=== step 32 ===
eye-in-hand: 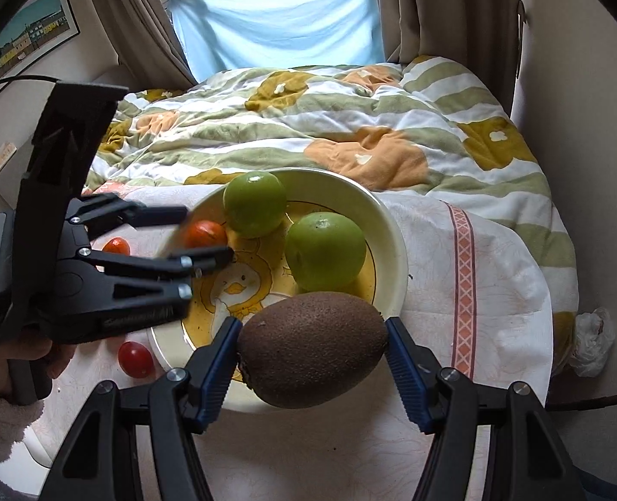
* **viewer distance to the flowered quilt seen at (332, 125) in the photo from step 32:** 24.6 in
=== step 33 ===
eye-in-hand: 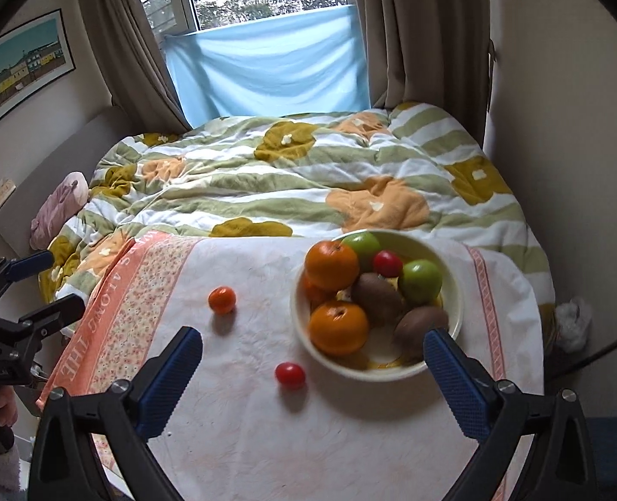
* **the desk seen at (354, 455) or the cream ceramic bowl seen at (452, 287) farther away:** the cream ceramic bowl
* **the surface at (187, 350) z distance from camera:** 3.7 in
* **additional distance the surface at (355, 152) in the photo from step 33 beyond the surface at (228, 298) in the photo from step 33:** 18.5 in
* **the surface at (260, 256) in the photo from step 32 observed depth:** 8.5 in
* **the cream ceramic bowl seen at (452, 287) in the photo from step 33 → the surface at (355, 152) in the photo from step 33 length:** 24.6 in
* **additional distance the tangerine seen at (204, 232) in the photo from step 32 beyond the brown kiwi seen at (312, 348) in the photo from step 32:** 4.5 in
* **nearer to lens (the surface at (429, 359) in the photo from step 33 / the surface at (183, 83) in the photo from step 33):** the surface at (429, 359) in the photo from step 33
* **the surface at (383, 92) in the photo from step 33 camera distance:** 41.0 in
